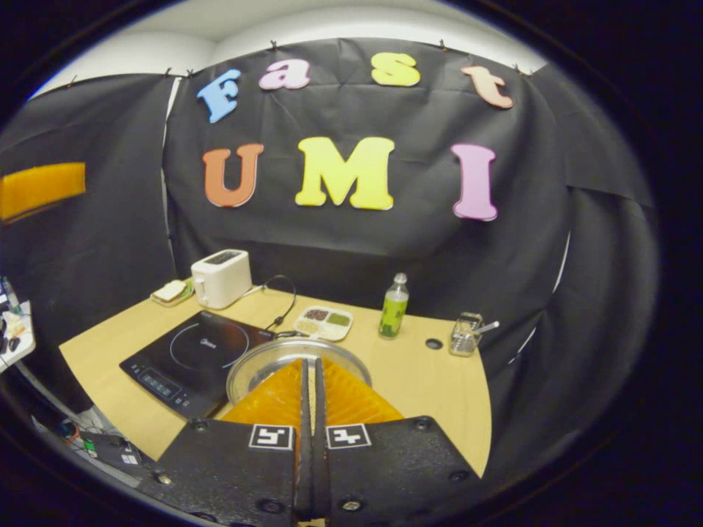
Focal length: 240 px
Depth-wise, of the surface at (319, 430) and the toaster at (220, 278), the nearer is the surface at (319, 430).
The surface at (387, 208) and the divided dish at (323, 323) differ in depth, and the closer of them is the divided dish at (323, 323).
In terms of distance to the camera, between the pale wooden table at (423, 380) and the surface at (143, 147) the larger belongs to the surface at (143, 147).
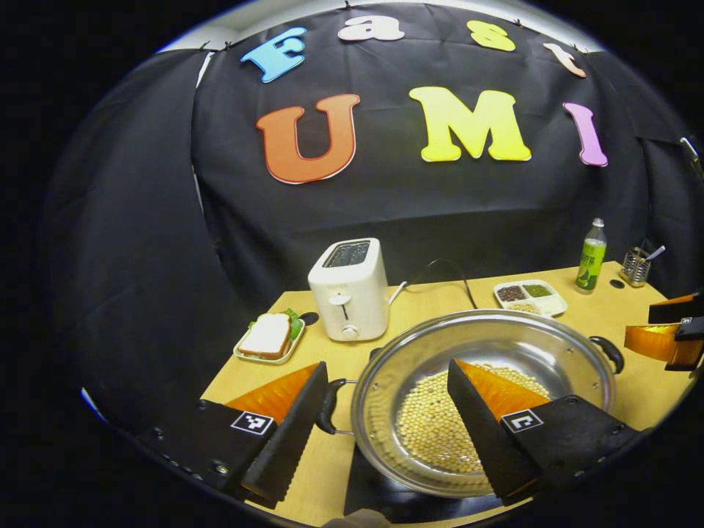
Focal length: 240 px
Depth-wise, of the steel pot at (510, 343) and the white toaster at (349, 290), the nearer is the steel pot.
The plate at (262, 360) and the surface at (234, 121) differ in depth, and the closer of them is the plate at (262, 360).
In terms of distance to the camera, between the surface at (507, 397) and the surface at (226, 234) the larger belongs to the surface at (226, 234).
